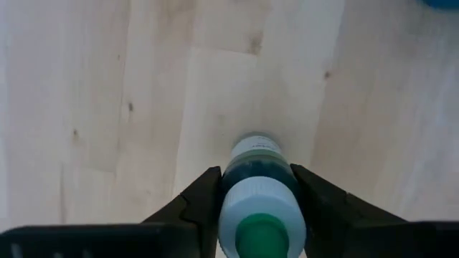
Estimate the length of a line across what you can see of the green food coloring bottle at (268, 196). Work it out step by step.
Actual size ≈ 2.8 cm
Endpoints: (224, 196), (300, 196)
Apparent size = 300 - 224 = 76 px
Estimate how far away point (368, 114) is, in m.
0.149
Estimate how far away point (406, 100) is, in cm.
14.5
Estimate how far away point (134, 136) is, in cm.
16.7
